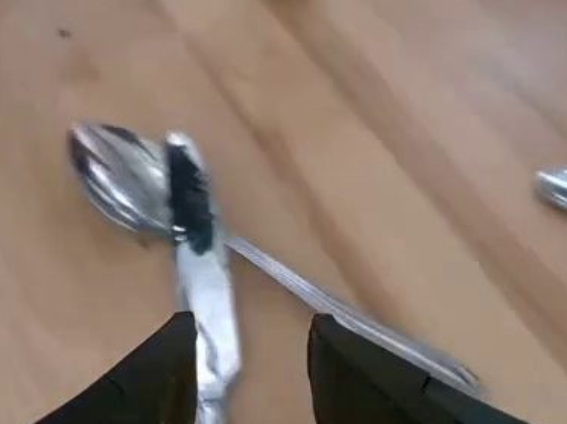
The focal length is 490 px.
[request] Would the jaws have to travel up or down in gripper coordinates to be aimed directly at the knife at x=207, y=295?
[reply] down
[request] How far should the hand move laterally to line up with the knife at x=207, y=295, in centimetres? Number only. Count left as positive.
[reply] 1.3
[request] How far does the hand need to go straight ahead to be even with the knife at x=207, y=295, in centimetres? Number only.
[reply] 6.5
